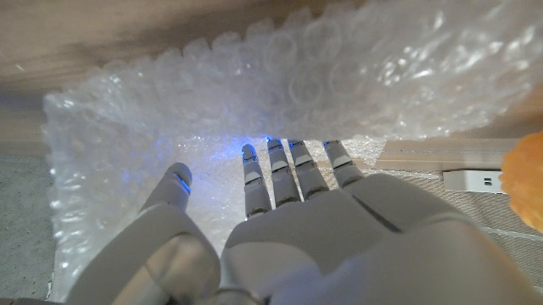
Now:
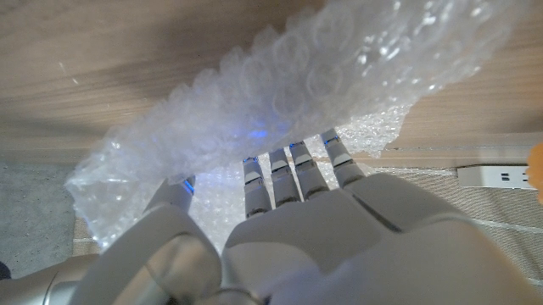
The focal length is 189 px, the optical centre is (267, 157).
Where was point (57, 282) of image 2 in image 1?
out of view
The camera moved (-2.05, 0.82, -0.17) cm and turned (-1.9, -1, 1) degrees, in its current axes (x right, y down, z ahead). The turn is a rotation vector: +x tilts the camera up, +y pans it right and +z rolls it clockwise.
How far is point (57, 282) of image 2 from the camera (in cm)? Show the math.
Match in image 1: out of view, so can't triangulate
Depth: about 14.9 cm
